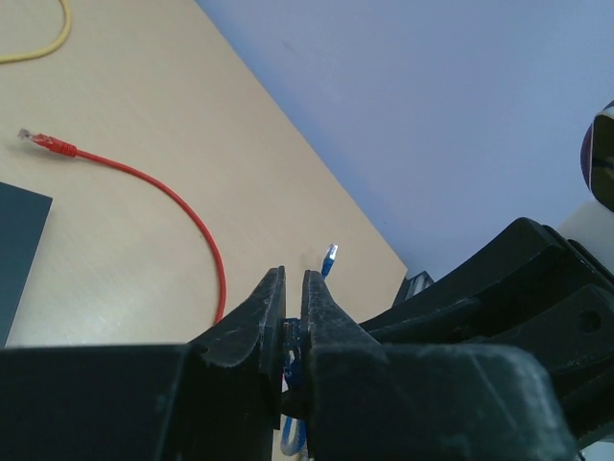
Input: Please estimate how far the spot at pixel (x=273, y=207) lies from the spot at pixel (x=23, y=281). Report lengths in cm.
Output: 31.4 cm.
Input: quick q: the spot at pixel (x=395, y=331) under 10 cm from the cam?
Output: No.
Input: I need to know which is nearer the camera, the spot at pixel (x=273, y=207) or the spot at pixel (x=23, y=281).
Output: The spot at pixel (x=23, y=281).
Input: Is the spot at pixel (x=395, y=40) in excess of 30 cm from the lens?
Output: Yes.
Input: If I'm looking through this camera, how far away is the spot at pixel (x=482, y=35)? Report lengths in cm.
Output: 53.8 cm.
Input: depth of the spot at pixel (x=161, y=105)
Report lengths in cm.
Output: 46.9 cm.
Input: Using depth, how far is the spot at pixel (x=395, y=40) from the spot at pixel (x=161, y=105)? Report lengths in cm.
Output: 37.2 cm.
